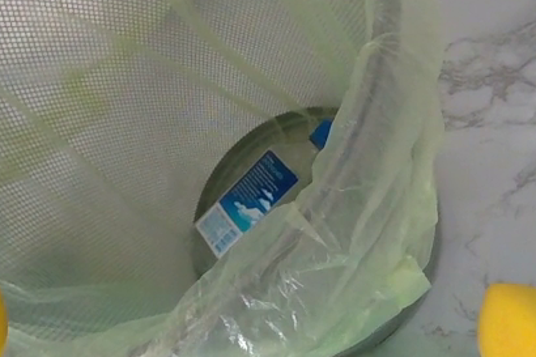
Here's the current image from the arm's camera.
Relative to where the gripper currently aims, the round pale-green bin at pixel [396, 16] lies 4.8 centimeters to the right and 3.1 centimeters up.
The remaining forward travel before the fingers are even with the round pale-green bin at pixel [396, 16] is 9.0 centimeters.
